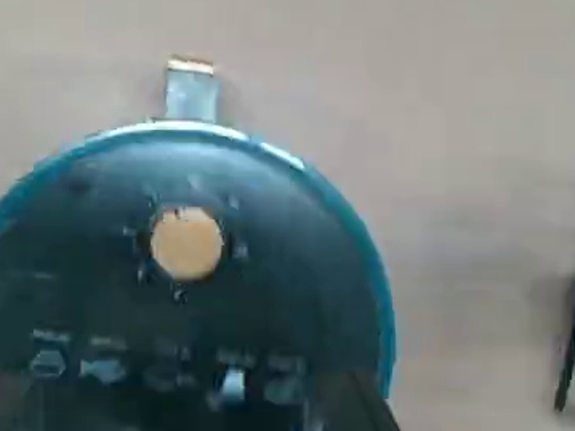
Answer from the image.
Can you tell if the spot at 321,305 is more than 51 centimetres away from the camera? no
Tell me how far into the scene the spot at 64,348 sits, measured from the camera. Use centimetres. 27.8 centimetres
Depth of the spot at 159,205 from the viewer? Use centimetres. 27.8 centimetres
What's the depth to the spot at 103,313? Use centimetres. 27.9 centimetres
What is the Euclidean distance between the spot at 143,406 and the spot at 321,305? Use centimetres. 9.5 centimetres
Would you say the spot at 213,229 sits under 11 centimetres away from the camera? no
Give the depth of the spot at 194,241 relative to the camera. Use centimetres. 26.4 centimetres
